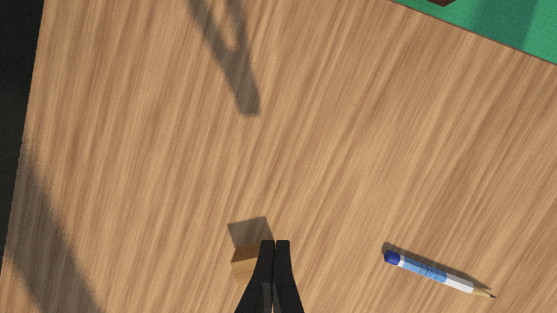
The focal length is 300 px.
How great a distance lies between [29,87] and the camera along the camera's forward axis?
15.56 inches

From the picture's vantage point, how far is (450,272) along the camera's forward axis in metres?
0.272

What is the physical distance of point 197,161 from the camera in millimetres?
263

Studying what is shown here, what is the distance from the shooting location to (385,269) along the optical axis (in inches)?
10.83

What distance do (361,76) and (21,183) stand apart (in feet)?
1.046

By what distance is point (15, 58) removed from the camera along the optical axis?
1.187ft

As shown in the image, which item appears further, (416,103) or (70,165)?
(70,165)

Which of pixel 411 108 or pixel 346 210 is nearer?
pixel 411 108

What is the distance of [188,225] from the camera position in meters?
0.277

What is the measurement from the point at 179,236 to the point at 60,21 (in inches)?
8.13

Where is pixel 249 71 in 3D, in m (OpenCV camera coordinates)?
(-0.024, -0.069, 0.243)

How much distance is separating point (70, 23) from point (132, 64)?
5.8 cm

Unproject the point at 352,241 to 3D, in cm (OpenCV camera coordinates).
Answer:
(6.6, 7.7, 27.1)

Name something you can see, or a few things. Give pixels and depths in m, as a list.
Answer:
- block [244,262]: 0.251 m
- pencil [433,273]: 0.262 m

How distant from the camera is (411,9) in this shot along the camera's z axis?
0.740 feet

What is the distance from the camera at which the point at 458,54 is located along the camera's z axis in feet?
0.756

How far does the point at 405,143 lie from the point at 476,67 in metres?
0.078
